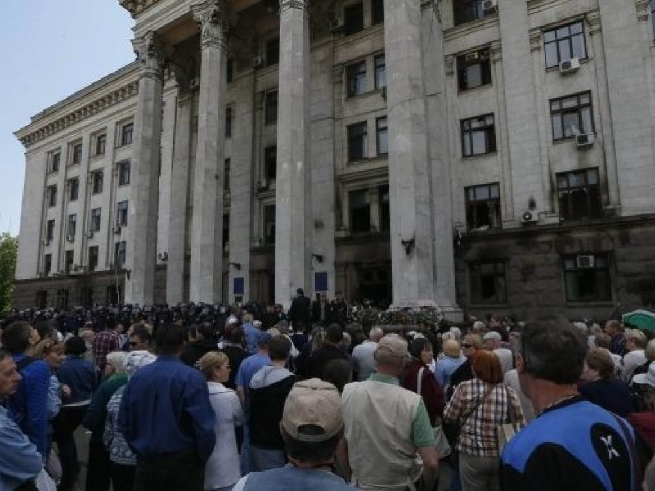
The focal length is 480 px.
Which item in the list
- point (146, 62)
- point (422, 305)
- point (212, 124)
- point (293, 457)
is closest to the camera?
point (293, 457)

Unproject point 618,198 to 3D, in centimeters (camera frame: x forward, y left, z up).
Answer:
(1988, -1189, 194)

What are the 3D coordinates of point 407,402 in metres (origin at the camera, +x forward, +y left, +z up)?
(3.80, -0.63, -1.24)

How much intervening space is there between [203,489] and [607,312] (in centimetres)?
1935

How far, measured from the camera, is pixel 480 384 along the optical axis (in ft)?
15.7

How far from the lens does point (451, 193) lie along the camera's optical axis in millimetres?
23683

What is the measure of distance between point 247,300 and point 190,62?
1843cm

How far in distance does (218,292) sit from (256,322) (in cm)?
1358

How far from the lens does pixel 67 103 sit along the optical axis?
44.5m

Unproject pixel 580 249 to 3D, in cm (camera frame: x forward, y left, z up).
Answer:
(2013, -1047, -16)

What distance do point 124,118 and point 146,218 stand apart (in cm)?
1492

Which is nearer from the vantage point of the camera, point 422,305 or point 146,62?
point 422,305

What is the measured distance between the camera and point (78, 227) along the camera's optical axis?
41.6 metres

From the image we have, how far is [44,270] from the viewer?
146 feet

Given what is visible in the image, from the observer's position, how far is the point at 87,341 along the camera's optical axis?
412 inches

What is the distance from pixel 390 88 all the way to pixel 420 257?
24.6 feet

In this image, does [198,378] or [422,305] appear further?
[422,305]

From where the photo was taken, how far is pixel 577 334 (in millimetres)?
2495

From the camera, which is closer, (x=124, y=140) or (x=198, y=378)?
(x=198, y=378)

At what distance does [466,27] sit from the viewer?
24209 mm

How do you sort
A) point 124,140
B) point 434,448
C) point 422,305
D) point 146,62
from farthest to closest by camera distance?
1. point 124,140
2. point 146,62
3. point 422,305
4. point 434,448

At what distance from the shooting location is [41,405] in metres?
4.44

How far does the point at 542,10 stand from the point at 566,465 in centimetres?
2523
